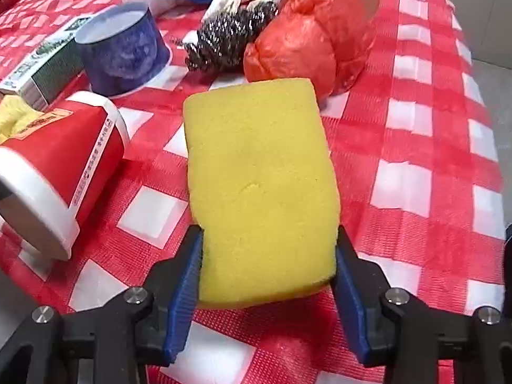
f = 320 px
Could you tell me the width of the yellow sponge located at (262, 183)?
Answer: 5.5 cm
